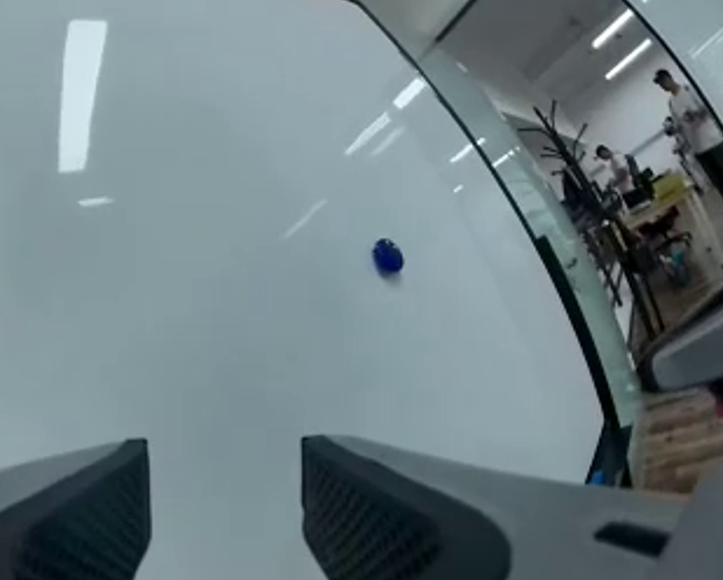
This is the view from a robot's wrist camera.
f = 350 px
nearest pick (pixel [415, 92], pixel [361, 382]):
Pixel [361, 382]
farther from camera (pixel [497, 188] vs pixel [221, 546]):
Pixel [497, 188]
d_depth(pixel [370, 358], pixel [232, 394]):
3 inches
